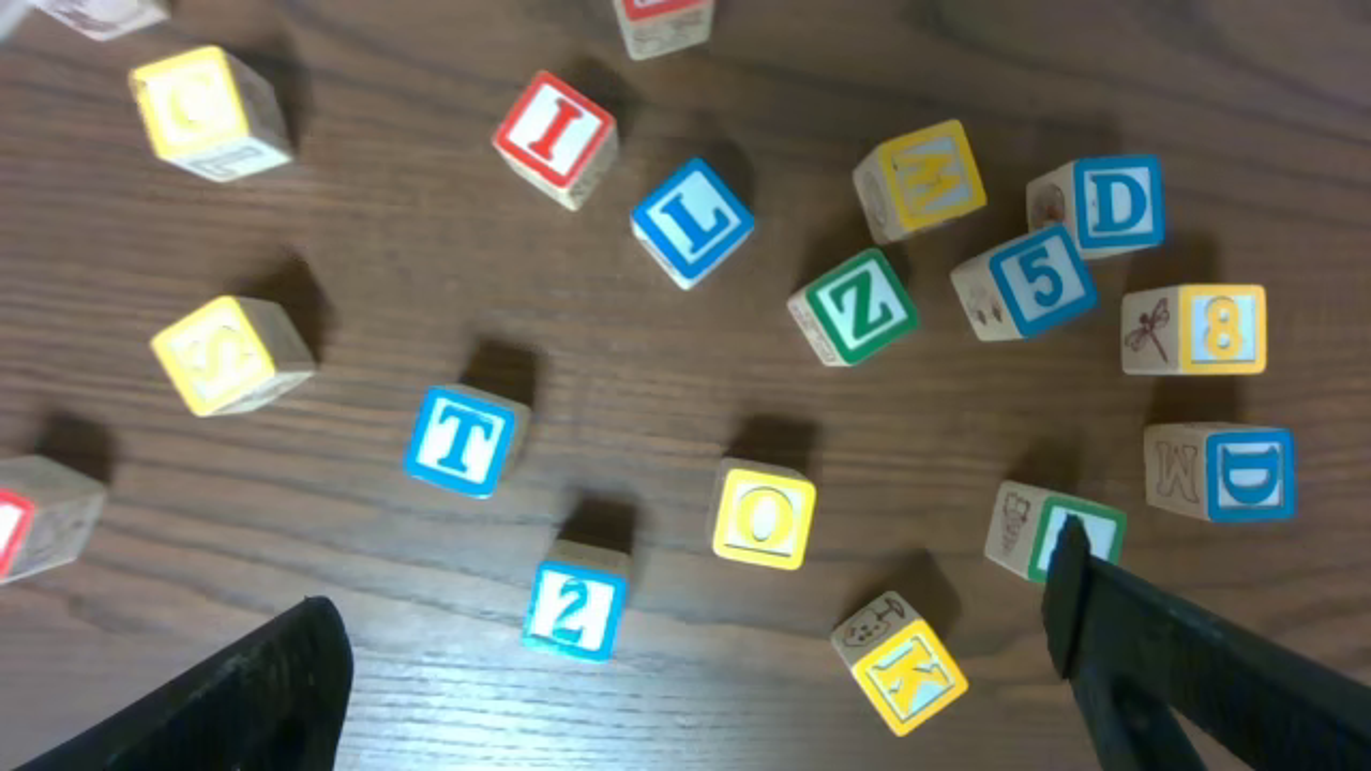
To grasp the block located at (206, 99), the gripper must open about 0.041 m.
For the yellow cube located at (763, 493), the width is 0.031 m.
